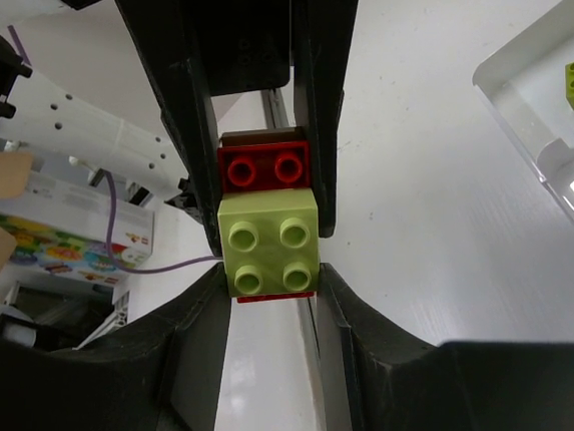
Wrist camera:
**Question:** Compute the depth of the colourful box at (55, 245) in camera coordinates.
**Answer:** 77.8cm

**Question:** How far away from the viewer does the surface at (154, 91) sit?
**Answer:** 12.7cm

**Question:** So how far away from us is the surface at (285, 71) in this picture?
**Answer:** 17.4cm

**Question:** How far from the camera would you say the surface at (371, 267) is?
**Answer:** 41.7cm

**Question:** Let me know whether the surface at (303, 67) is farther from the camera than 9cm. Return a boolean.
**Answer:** True

